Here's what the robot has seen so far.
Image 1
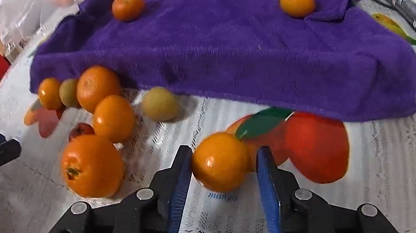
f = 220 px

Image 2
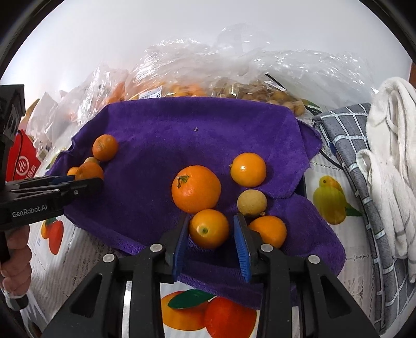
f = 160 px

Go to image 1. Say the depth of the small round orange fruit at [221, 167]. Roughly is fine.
About 10 centimetres from the camera.

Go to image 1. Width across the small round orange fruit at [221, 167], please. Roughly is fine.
Around 3 centimetres across.

